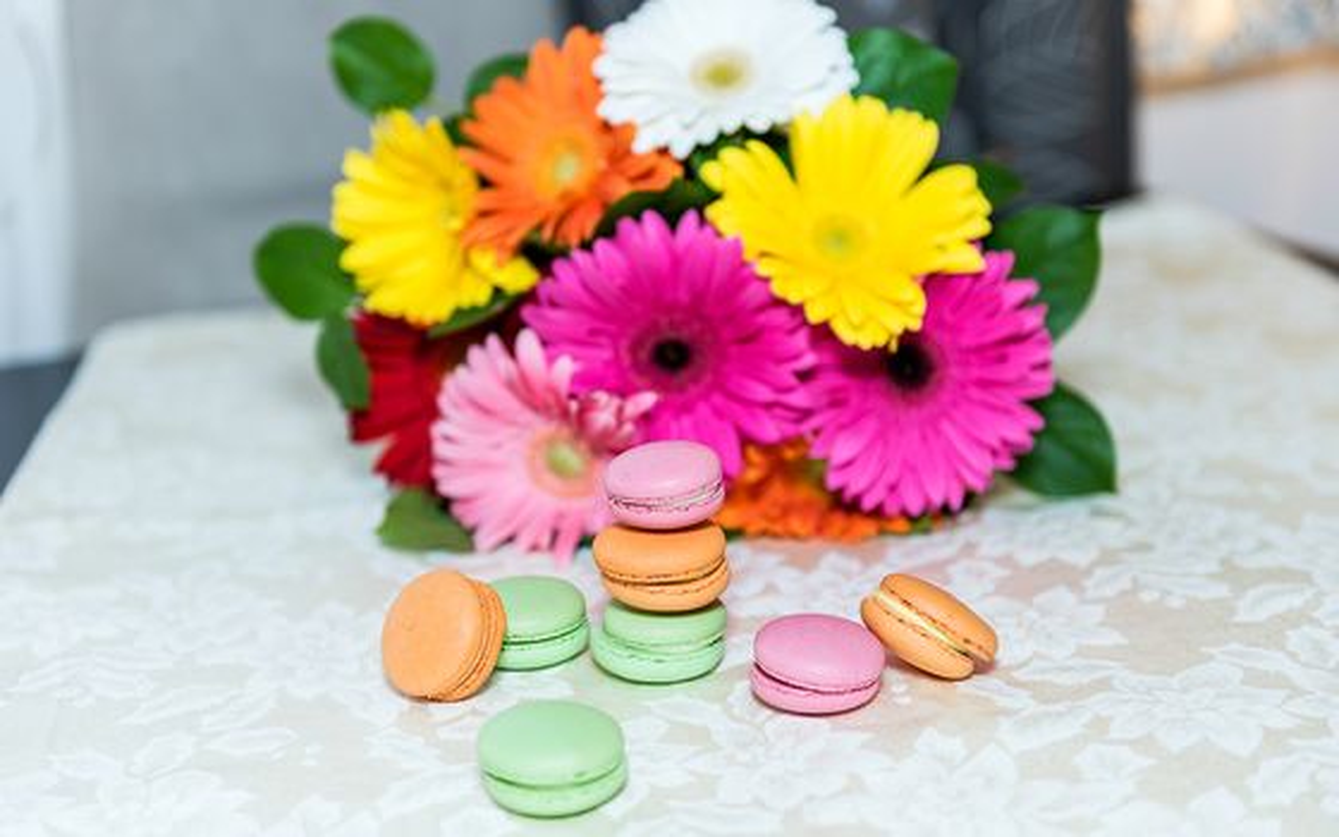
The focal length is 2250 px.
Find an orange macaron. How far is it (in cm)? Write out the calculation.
Position in the image: (928, 627)
Edges: (866, 596), (991, 661)
Size in pixels = √((991 - 866)² + (661 - 596)²) = 141 px
Real size ≈ 4.7 cm
Depth = focal length × real size / size in pixels = 2250 × 4.7 / 141 = 75.0 cm
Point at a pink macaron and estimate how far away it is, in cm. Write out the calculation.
Position in the image: (816, 663)
Edges: (754, 661), (883, 666)
Size in pixels = √((883 - 754)² + (666 - 661)²) = 129 px
Real size ≈ 4.2 cm
Depth = focal length × real size / size in pixels = 2250 × 4.2 / 129 = 73.3 cm
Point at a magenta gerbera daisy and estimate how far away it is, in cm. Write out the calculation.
Position in the image: (680, 333)
Edges: (555, 261), (802, 407)
Size in pixels = √((802 - 555)² + (407 - 261)²) = 287 px
Real size ≈ 10.7 cm
Depth = focal length × real size / size in pixels = 2250 × 10.7 / 287 = 83.9 cm
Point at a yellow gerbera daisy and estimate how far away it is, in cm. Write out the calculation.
Position in the image: (852, 216)
Edges: (704, 175), (979, 252)
Size in pixels = √((979 - 704)² + (252 - 175)²) = 286 px
Real size ≈ 10.4 cm
Depth = focal length × real size / size in pixels = 2250 × 10.4 / 286 = 81.8 cm
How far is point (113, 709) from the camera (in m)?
0.766
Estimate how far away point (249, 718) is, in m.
0.757
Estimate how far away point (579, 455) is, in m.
0.872
